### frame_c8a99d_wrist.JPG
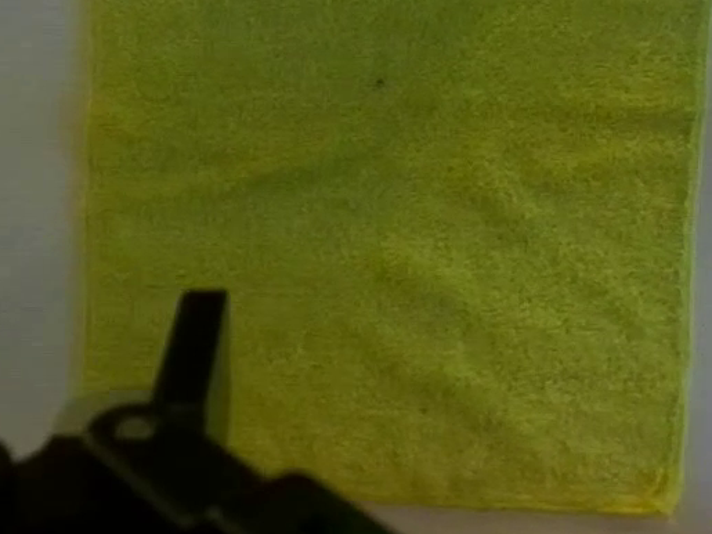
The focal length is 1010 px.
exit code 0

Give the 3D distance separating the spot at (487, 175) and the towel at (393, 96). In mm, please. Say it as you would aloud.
Sixty-three millimetres.
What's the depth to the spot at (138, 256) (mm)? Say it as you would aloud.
Five hundred fifty-three millimetres.
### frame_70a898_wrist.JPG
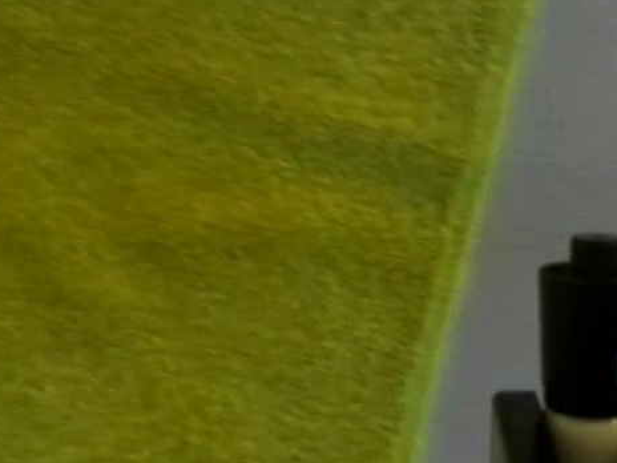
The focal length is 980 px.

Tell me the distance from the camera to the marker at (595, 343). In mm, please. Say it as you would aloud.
One hundred forty-seven millimetres.
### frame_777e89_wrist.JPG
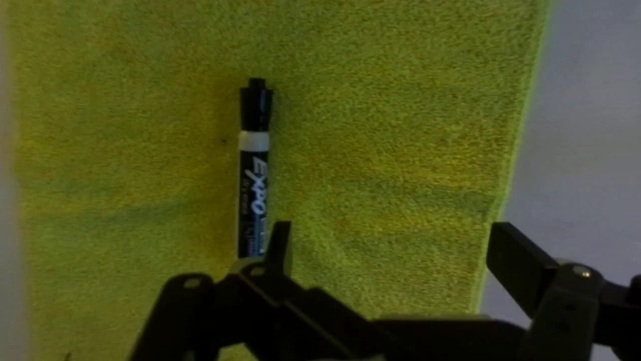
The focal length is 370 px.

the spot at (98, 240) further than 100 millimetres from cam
Yes.
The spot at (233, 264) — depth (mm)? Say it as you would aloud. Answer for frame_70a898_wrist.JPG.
Two hundred forty-nine millimetres.
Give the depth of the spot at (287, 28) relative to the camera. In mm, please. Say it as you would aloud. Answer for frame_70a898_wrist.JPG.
Two hundred thirty-eight millimetres.
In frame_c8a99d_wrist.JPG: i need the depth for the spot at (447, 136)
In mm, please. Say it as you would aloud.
Five hundred twenty-three millimetres.
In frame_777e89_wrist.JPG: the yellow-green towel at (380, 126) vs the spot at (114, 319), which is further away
The spot at (114, 319).
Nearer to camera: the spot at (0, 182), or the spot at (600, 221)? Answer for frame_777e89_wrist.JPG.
The spot at (600, 221).
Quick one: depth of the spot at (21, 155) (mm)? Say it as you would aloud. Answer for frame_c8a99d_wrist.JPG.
Five hundred forty-seven millimetres.
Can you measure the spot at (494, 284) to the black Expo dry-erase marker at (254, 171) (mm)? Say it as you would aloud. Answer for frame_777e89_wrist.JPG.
One hundred fifty-four millimetres.
